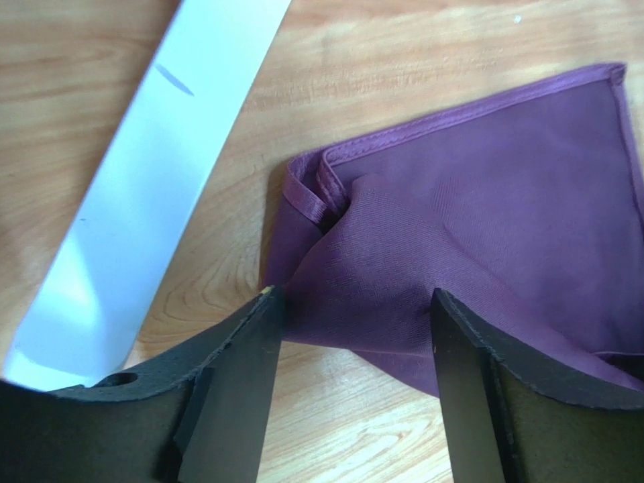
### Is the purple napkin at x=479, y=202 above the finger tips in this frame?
yes

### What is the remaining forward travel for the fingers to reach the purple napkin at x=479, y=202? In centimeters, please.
about 6.7 cm

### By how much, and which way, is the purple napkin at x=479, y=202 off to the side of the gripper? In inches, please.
right 2.2 in

